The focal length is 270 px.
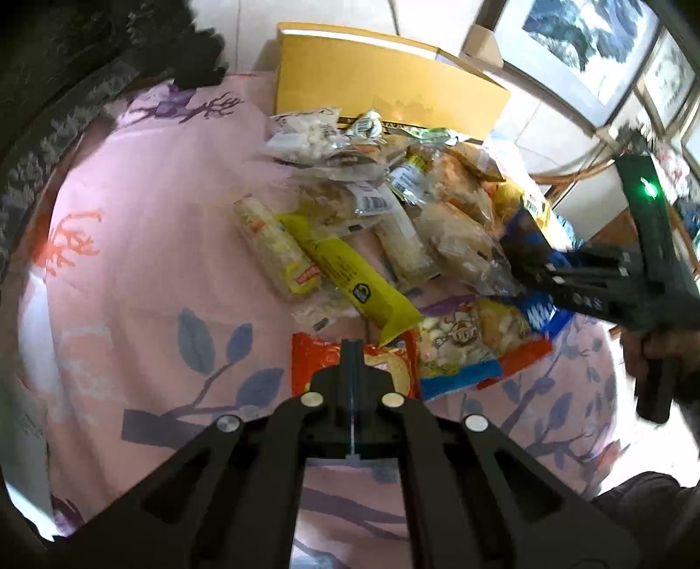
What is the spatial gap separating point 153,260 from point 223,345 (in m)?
0.095

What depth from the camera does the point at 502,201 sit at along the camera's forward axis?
0.846 feet

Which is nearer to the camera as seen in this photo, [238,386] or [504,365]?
[238,386]

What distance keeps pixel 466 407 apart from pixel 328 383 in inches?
5.24

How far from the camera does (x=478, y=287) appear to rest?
0.615 ft

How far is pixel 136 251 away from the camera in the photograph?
6.79 inches

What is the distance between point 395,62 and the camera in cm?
22.7

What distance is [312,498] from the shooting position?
0.119m

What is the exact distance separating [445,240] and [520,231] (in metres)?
0.074

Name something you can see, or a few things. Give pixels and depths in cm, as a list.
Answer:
- pink floral cloth (152, 263): 17.2 cm
- orange-red foil snack bag (315, 358): 14.8 cm

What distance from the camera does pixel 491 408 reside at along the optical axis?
0.561ft

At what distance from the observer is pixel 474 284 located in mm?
188

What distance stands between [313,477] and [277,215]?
0.186 metres

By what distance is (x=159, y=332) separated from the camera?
14.9 centimetres

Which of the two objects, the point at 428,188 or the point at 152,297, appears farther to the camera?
the point at 428,188

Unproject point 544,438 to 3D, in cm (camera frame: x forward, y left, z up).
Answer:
(16.2, -17.5, -14.2)

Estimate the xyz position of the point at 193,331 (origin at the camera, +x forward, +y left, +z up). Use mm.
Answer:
(157, 104, -35)

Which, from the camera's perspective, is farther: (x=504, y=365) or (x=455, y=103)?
(x=455, y=103)
